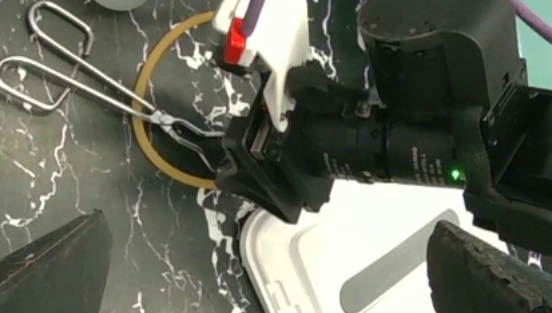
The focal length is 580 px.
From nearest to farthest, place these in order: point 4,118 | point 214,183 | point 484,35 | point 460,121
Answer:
1. point 484,35
2. point 460,121
3. point 4,118
4. point 214,183

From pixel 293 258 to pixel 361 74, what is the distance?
0.647ft

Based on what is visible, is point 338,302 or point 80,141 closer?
point 80,141

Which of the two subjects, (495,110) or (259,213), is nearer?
(495,110)

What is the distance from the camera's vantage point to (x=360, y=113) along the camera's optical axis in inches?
13.38

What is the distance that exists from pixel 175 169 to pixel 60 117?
0.305 feet

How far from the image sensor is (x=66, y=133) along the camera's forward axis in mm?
411

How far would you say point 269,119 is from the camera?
349 mm

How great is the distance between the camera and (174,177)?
1.468 feet

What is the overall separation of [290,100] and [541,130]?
0.138 meters

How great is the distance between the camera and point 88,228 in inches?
5.26

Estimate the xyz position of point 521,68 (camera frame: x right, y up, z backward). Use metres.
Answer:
(0.127, 0.045, -0.298)

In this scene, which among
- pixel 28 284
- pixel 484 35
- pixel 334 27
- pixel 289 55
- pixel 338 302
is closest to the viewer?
pixel 28 284

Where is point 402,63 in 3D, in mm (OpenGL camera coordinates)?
(61, 44, -277)

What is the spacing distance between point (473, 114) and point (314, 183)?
12.7cm

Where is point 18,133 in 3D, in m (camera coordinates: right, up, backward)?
(-0.176, 0.016, -0.394)

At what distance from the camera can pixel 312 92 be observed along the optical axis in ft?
1.116

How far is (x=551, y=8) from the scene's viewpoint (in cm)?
60.0

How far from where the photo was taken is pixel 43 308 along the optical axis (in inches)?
4.21

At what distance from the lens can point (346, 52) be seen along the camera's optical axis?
1.829 ft

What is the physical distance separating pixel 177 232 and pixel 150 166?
55 mm

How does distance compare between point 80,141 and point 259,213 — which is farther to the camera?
point 259,213

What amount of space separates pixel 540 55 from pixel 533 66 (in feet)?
0.043
